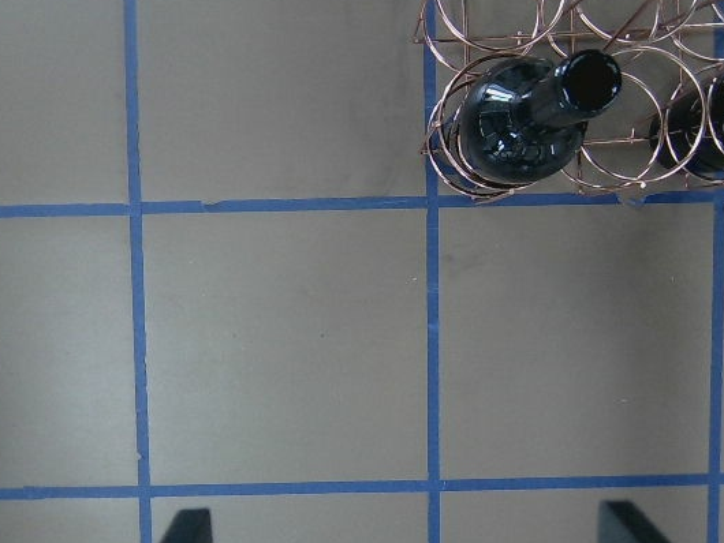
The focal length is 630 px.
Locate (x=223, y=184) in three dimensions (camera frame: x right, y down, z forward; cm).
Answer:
(-11.4, -7.1, 52.1)

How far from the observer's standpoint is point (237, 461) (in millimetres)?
533

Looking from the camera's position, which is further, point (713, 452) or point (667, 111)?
point (713, 452)

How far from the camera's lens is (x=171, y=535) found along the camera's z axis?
12.8 cm

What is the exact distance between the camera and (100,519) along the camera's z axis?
1.753ft

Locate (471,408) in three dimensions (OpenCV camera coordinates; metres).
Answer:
(0.093, 0.116, 0.532)

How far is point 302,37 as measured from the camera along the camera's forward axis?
0.516 m

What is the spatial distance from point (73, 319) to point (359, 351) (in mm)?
241

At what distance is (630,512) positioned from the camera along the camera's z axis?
5.40 inches

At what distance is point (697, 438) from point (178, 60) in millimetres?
537

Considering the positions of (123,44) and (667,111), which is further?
(123,44)

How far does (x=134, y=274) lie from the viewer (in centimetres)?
52.4

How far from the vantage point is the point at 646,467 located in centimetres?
53.6

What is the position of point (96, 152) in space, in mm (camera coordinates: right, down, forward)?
(-218, -98, 519)

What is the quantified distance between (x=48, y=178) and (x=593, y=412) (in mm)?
495

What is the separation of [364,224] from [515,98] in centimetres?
20.9

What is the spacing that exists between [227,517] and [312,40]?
1.333ft

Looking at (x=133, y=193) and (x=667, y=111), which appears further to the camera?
(x=133, y=193)

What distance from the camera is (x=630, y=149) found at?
52.4 cm

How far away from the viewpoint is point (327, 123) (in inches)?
20.45

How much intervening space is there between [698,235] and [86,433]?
1.770 feet
